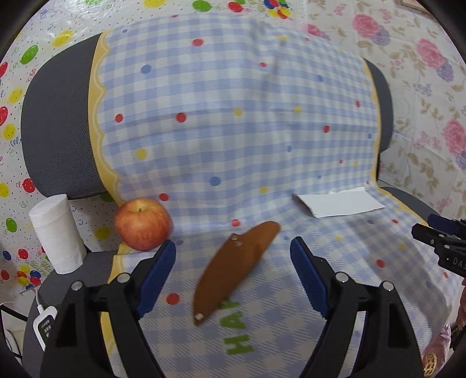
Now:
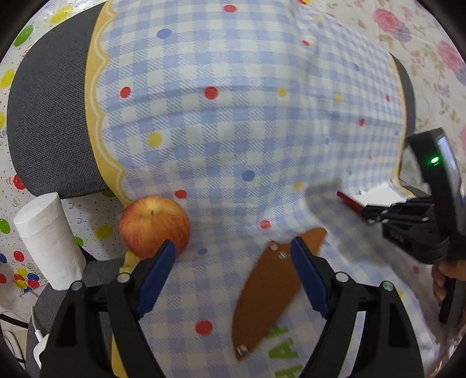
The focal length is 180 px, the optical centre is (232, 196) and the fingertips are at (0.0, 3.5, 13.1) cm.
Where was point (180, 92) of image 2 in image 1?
[158, 117]
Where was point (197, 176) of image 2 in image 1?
[175, 182]
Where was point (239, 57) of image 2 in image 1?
[202, 86]
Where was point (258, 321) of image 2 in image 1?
[214, 295]
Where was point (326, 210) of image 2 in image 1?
[292, 210]
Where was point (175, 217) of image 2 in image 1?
[159, 215]
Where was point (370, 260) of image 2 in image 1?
[326, 252]
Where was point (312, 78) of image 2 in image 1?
[270, 94]
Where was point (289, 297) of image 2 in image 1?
[241, 277]
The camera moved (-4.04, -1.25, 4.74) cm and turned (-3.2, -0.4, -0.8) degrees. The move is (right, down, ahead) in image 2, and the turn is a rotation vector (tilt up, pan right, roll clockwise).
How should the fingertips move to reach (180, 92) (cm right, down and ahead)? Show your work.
Match in image 1: (158, 117)
Lens distortion: too large to triangulate
Depth ≈ 13.9 cm
Right of the camera ≈ -4.8 cm
Down from the camera ≈ -9.5 cm
Offset = (right, down, depth) - fingertips = (-4.8, -9.5, 13.9) - (0.0, 3.5, 13.1) = (-4.8, -13.0, 0.8) cm
Is that point where the fingertips would close? no
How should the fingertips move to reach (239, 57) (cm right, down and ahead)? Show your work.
Match in image 1: (202, 86)
Lens distortion: too large to triangulate
Depth ≈ 13.5 cm
Right of the camera ≈ 0.6 cm
Down from the camera ≈ -13.4 cm
Offset = (right, down, depth) - fingertips = (0.6, -13.4, 13.5) - (0.0, 3.5, 13.1) = (0.6, -16.9, 0.4) cm
Is that point where the fingertips would close? no
